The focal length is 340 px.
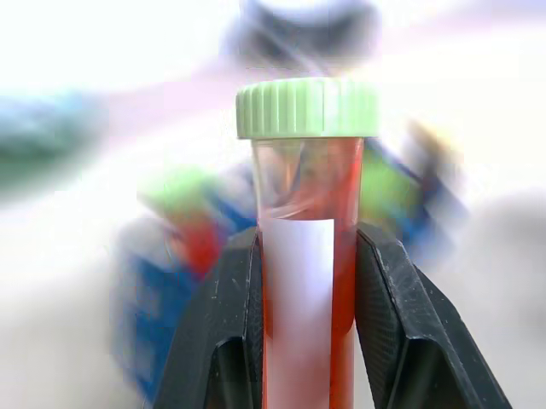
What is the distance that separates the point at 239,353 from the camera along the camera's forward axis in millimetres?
59

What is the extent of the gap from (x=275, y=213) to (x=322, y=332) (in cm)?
3.1

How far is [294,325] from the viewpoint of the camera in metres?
0.080

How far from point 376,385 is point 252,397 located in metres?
0.026

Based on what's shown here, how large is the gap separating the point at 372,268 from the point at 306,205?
0.020 metres

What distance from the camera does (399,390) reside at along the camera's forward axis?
2.46 inches

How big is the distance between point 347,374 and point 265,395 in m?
0.023

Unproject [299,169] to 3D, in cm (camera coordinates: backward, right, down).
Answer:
(-7.3, 0.6, -0.8)

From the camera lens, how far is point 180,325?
0.061m

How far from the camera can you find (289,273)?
7.7 centimetres

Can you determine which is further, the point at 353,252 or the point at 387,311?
the point at 353,252

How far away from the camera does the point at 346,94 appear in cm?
6.9

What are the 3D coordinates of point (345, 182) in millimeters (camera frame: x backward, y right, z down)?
(-75, 16, -5)

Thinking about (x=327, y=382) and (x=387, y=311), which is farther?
(x=327, y=382)

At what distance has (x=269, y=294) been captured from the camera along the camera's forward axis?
8.3 cm

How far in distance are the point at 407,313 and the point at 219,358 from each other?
0.034m

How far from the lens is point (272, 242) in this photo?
0.079m

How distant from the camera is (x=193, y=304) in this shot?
0.213 ft

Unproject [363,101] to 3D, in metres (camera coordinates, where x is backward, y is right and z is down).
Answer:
(-0.071, 0.019, -0.022)
